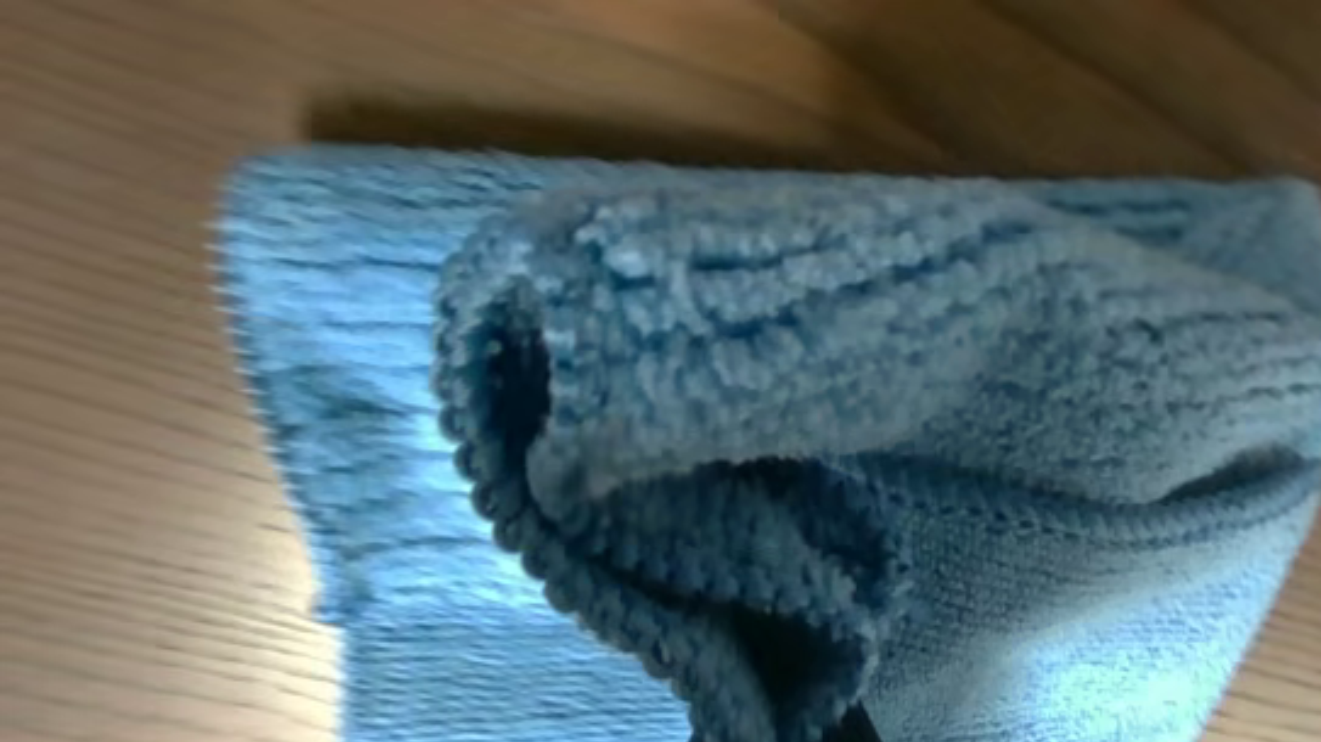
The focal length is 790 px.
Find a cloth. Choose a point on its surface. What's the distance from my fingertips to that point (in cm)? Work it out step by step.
Where the fingertips would meet: at (769, 724), depth ≈ 9.5 cm
Cloth: at (1030, 368), depth ≈ 11.3 cm
Forward = object depth - fingertip depth = 11.3 - 9.5 = 1.8 cm
Right of the fingertips ≈ 3.7 cm
Down from the fingertips ≈ -4.4 cm
Distance = √(forward² + right² + down²) = √(1.8² + 3.7² + (-4.4)²) = 6.0 cm
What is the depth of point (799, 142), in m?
0.125
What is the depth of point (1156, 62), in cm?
12.5
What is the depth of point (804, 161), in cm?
12.6
